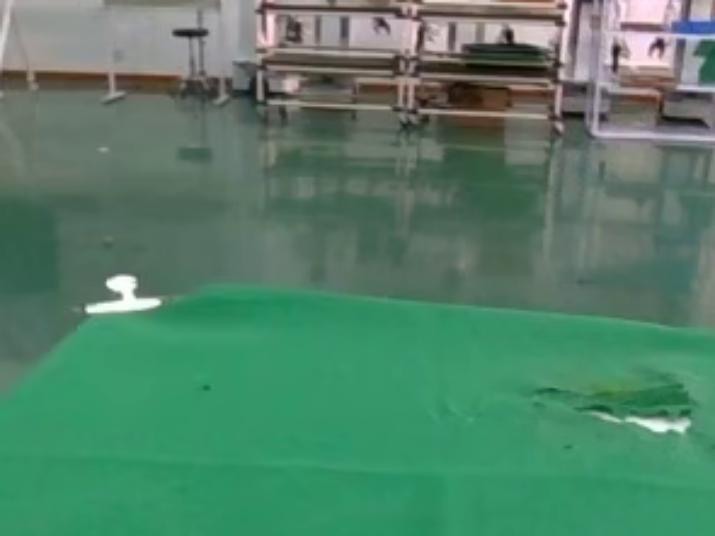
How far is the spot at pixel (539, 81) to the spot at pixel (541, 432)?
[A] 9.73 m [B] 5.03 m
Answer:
B
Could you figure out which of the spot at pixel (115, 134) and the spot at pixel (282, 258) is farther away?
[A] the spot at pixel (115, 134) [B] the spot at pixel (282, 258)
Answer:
A
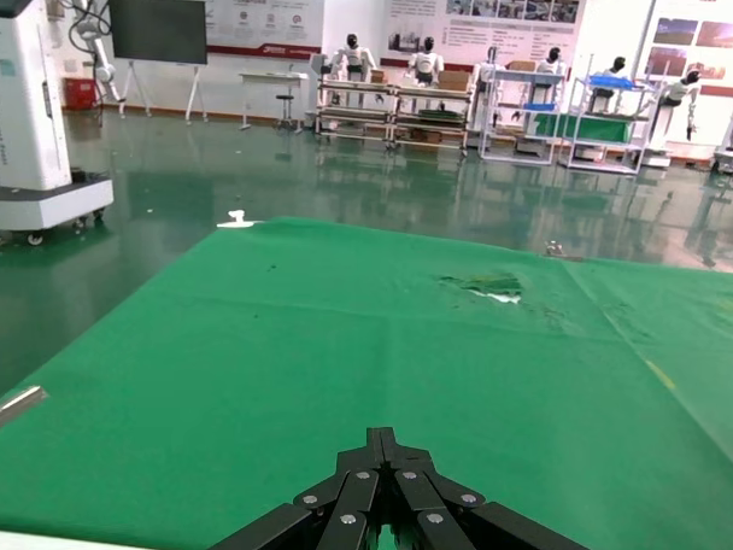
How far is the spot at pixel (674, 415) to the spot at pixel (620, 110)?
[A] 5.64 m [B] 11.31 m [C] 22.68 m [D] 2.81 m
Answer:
A
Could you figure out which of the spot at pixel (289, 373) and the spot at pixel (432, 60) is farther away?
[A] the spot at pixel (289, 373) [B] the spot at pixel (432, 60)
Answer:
B
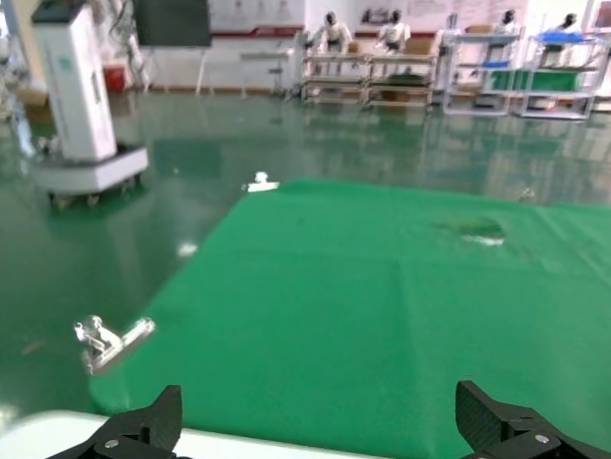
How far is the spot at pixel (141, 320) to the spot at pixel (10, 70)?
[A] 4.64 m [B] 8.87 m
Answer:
A
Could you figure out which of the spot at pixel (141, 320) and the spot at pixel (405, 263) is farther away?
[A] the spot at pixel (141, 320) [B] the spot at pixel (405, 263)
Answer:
B
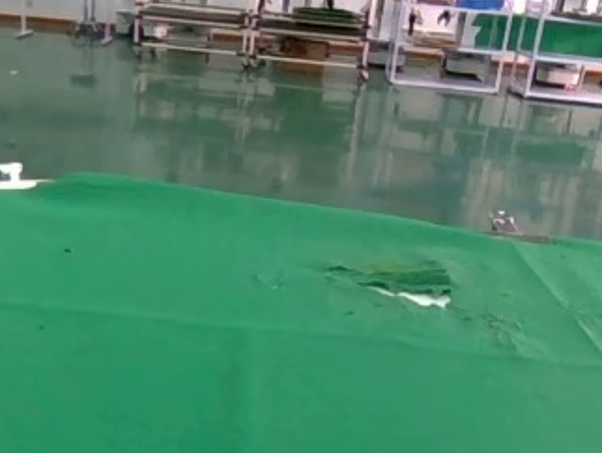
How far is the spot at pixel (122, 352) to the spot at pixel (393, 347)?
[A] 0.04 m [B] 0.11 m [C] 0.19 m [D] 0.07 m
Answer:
C
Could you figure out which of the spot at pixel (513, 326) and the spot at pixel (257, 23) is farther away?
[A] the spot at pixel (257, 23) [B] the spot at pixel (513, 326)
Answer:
A
